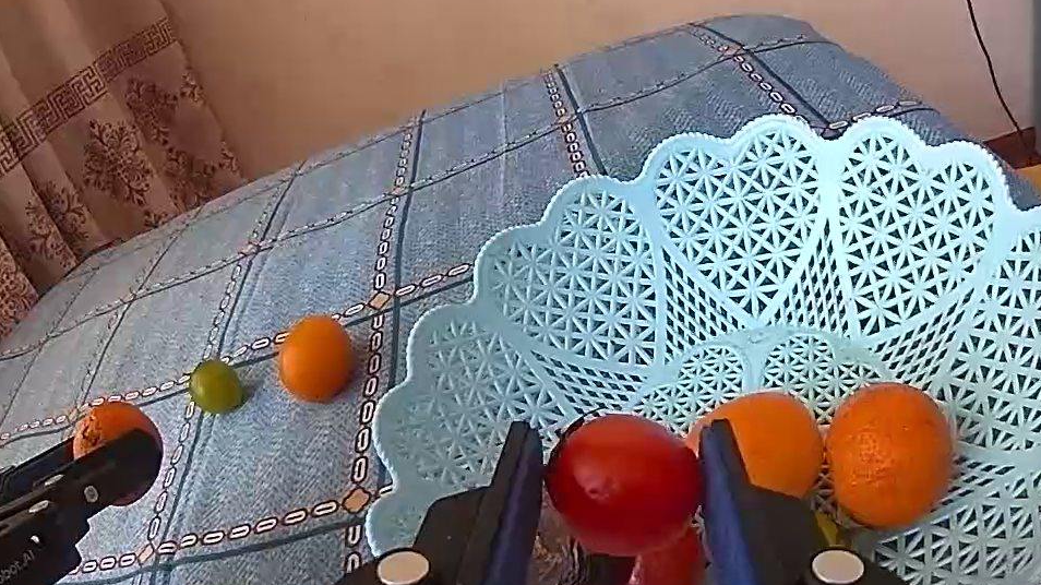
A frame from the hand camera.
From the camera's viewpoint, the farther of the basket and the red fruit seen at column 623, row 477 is the basket.
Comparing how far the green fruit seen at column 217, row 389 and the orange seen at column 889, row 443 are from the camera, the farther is the green fruit.
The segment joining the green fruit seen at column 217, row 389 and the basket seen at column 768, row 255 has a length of 27.7 cm.
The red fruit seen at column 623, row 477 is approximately 2.5 cm in width.
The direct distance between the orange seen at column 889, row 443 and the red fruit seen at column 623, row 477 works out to 8.1 cm.
